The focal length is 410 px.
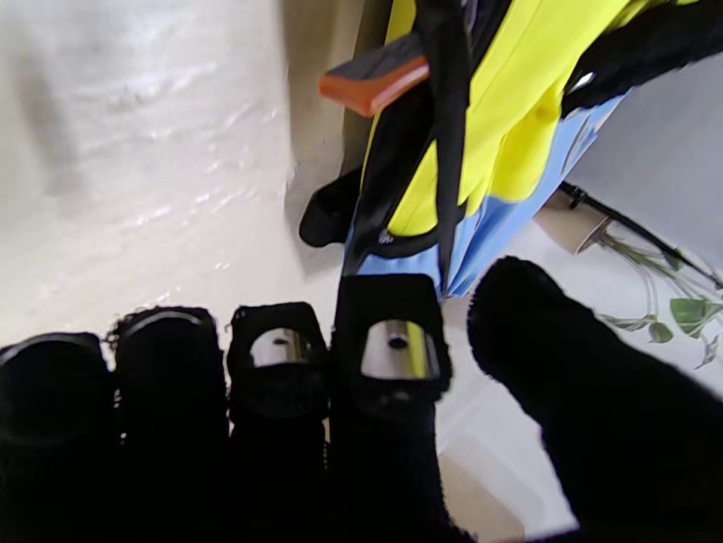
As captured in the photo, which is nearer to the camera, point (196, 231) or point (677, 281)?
point (196, 231)

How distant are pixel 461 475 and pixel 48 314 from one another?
0.518 metres

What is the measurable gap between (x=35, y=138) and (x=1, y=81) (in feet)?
0.056

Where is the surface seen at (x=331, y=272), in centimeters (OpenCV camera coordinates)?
(-2.4, 0.1, 32.4)

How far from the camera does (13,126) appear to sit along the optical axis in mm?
97

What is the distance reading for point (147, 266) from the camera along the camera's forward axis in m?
0.169

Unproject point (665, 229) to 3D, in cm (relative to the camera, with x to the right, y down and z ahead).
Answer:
(65.0, -9.0, 98.2)

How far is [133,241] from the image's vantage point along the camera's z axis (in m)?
0.154

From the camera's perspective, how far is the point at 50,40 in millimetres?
92

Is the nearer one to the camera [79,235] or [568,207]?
[79,235]

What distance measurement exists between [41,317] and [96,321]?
0.026 metres

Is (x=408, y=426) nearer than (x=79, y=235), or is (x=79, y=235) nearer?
(x=408, y=426)

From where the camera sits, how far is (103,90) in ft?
0.359

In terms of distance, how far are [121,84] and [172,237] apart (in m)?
0.070

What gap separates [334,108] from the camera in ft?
0.641

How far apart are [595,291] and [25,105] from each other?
36.87 inches

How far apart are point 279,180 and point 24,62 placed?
0.386 feet

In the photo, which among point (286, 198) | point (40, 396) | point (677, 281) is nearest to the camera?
point (40, 396)

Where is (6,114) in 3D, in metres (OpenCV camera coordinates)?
(-0.091, -0.041, 0.094)

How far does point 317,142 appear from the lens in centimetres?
20.4

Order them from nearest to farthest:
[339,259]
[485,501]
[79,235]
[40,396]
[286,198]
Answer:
[40,396], [79,235], [286,198], [339,259], [485,501]

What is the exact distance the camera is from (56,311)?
0.147 metres

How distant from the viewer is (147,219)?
0.501ft
